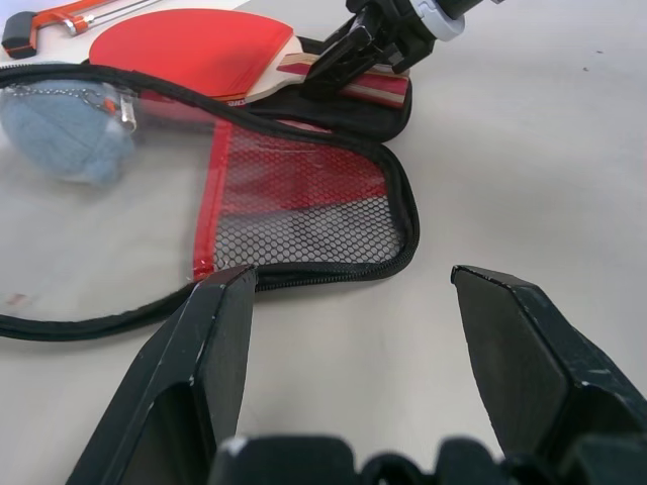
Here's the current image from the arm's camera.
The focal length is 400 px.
Checking: how far is pixel (292, 147) from my camera right now?
27.4 centimetres.
Quick one: depth of pixel (290, 37)?
35.0 centimetres.
Checking: how far is pixel (376, 70) from my camera right now?
31.0 centimetres.
Work out how far pixel (534, 291) is from the camera's viewpoint.
7.6 centimetres.
Range to pixel (208, 344)?
6.4 centimetres.
distance from camera to pixel (310, 75)?
29.8 centimetres.
From the camera, how far is pixel (241, 89)?
29.3 centimetres.
